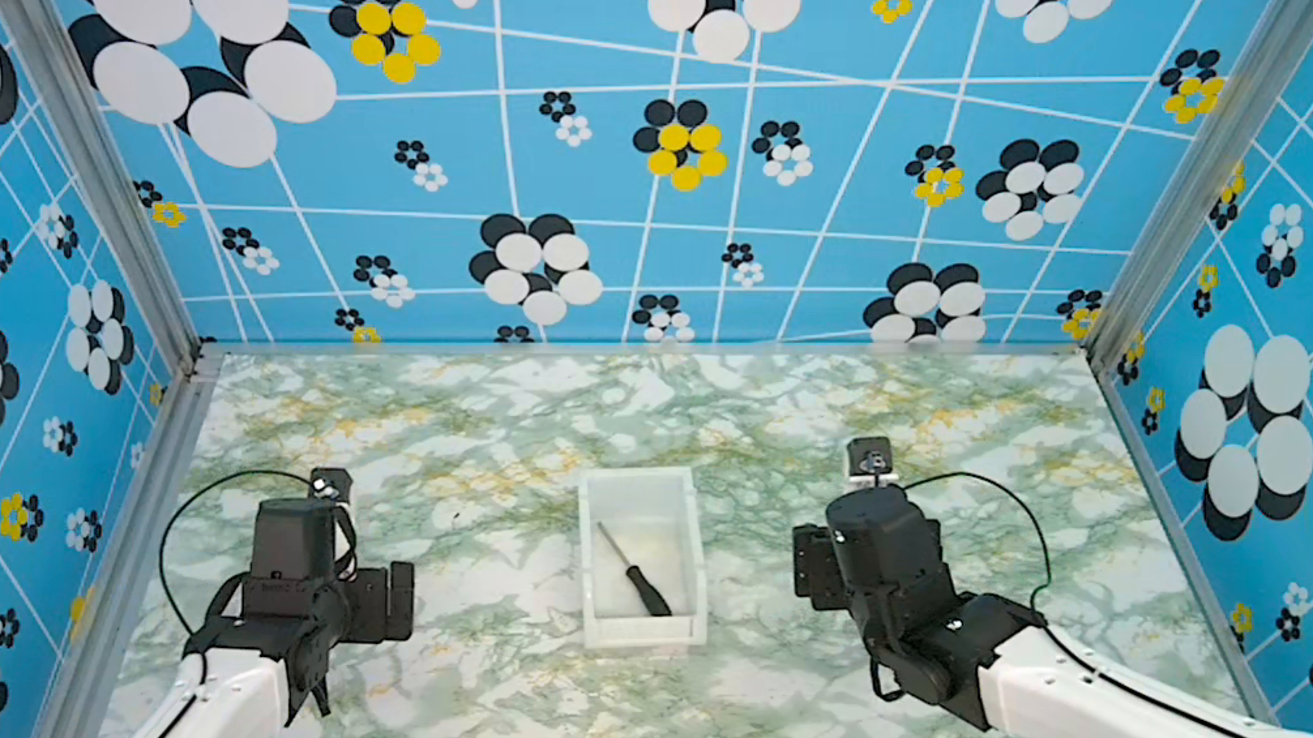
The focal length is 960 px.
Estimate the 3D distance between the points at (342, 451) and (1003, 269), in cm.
82.4
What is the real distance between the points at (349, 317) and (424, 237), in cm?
16.6
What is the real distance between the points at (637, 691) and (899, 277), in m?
0.609
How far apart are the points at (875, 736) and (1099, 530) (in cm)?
36.9
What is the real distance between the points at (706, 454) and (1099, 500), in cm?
43.8
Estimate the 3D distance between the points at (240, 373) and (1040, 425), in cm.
98.1
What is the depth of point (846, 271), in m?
1.189
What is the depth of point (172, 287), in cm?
118.8
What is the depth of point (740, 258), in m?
1.175
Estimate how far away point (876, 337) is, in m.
1.263
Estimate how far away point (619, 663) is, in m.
0.957
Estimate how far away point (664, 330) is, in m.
1.254
